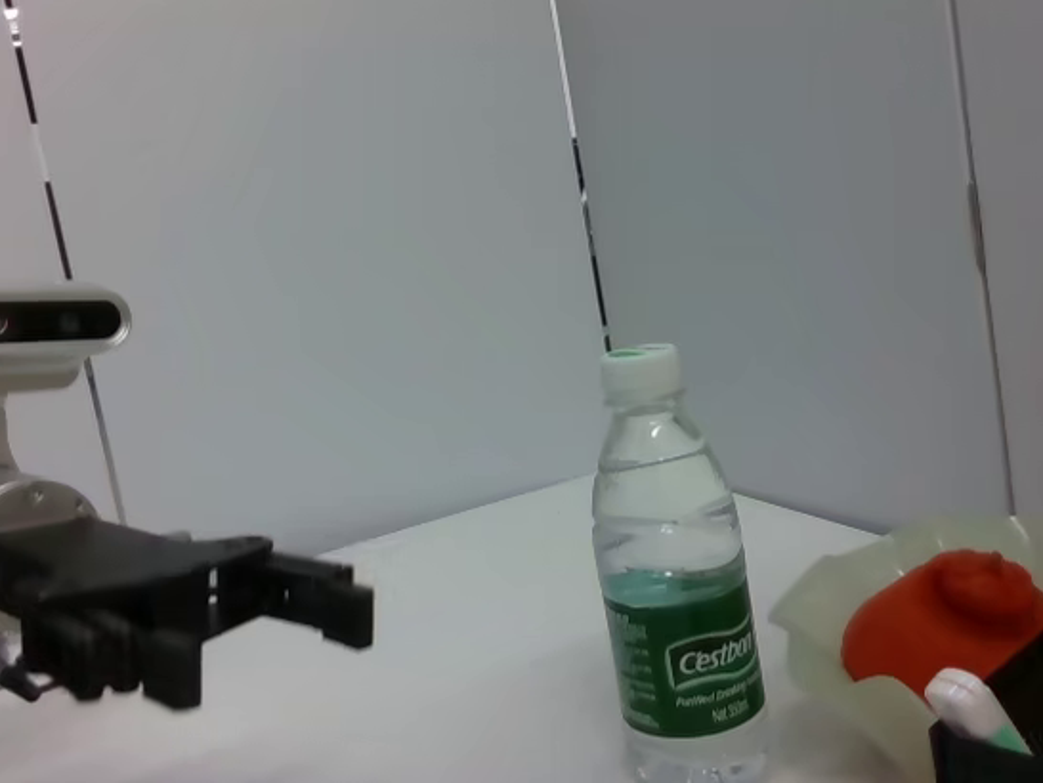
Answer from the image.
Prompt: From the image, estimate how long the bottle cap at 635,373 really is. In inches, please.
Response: about 1.2 in

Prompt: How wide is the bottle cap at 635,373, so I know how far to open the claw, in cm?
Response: about 2.2 cm

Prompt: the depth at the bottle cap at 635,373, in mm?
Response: about 450 mm

